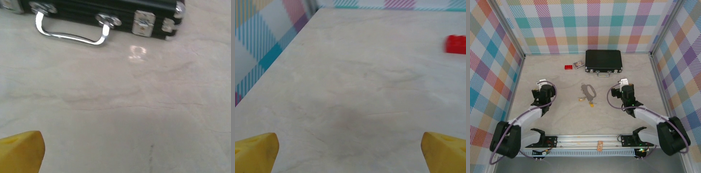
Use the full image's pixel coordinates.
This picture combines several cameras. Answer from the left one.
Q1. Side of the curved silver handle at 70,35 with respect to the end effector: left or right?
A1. Left, no doubt.

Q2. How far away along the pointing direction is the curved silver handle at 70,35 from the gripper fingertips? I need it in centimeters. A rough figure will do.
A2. Approx. 19 cm.

